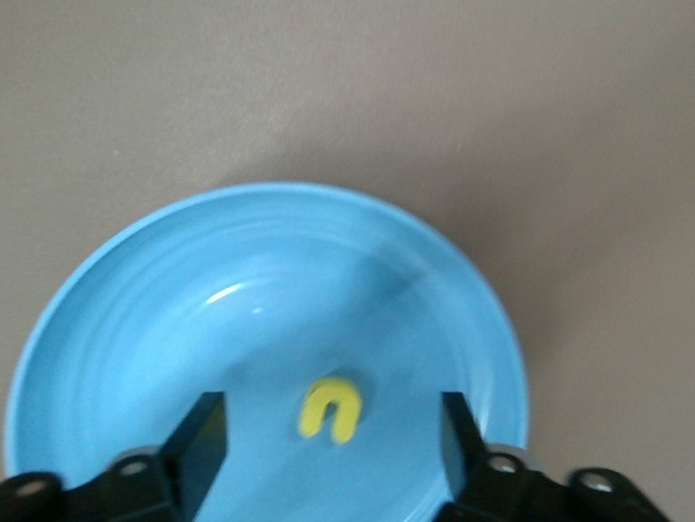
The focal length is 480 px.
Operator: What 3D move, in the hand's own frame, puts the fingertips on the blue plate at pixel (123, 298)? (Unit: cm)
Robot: 8.3 cm left / 3.3 cm up / 2.5 cm forward
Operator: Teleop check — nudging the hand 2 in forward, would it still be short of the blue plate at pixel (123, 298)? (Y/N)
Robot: N
